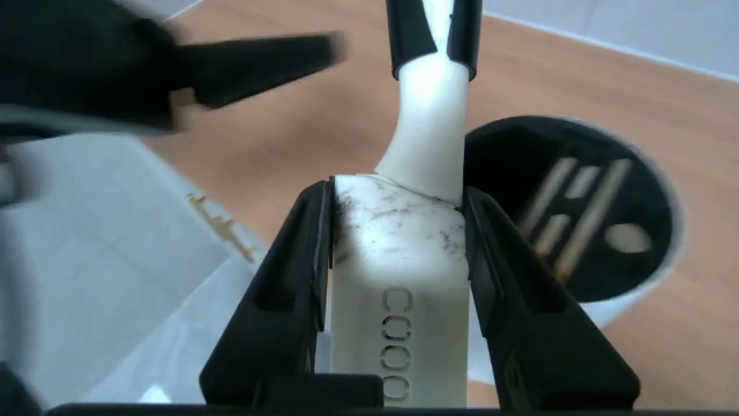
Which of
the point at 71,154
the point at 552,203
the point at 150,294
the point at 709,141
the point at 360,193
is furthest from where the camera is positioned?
the point at 150,294

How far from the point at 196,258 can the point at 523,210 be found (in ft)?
3.930

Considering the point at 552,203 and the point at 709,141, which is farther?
the point at 709,141

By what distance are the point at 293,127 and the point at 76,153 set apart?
56.0 centimetres

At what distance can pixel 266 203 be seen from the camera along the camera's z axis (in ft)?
1.817

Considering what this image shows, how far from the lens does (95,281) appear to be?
1009mm

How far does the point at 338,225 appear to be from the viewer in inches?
5.05

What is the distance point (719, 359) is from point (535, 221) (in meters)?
0.297

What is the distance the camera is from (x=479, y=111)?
626 millimetres

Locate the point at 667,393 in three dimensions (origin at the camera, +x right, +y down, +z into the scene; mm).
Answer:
(284, 174, 356)

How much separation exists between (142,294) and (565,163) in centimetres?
123.9

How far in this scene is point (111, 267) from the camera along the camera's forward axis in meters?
1.027

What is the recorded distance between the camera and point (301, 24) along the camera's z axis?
2.912ft

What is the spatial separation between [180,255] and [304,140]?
783 millimetres

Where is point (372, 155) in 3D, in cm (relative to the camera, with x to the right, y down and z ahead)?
(0.5, -8.4, 58.8)

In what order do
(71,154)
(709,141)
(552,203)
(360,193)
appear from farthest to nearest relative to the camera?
(71,154) > (709,141) > (552,203) > (360,193)

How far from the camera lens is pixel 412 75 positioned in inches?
5.45

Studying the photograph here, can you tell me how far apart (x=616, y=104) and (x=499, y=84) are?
186mm

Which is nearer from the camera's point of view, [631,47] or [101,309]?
[631,47]

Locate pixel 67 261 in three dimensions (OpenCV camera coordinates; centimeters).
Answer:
(-75.0, 12.9, 93.1)

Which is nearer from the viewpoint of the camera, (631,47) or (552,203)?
(552,203)

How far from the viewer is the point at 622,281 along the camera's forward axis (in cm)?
22.0

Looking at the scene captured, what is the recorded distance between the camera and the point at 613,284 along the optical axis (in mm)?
220
